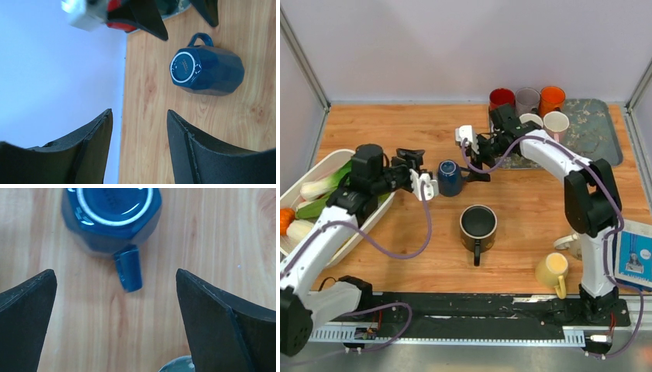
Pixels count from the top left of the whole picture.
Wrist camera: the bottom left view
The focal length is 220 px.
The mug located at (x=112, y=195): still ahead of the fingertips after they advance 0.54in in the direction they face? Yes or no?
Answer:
yes
